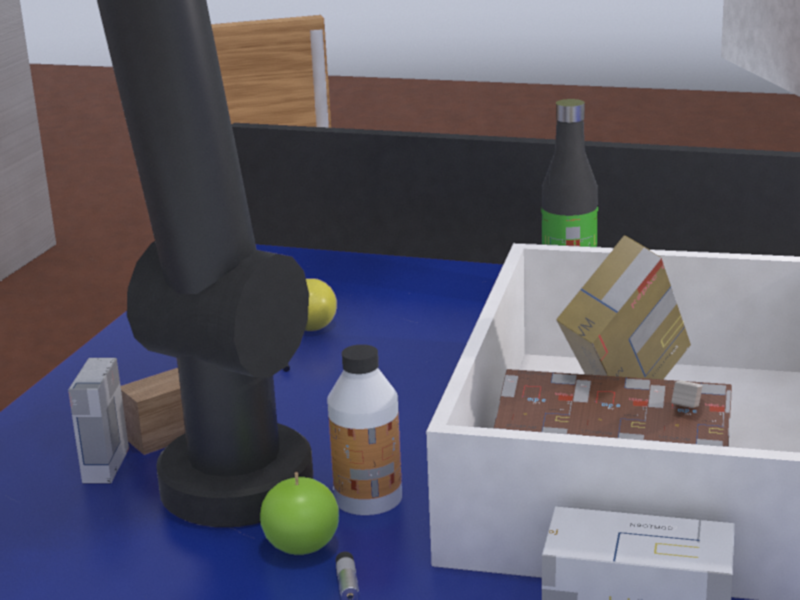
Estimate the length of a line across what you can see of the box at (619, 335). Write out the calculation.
True size ≈ 11.2 cm
Opposite edges: (589, 374), (667, 278)
Size in pixels = √((667 − 589)² + (374 − 278)²) = 124 px
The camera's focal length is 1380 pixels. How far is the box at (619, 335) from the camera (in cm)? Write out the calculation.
Depth = focal length × true size / size in pixels = 1380 × 11.2 / 124 = 124.6 cm
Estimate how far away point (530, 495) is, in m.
1.04
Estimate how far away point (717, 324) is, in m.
1.37
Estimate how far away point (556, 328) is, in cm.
140.9
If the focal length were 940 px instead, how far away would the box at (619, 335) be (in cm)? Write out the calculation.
Depth = focal length × true size / size in pixels = 940 × 11.2 / 124 = 84.9 cm
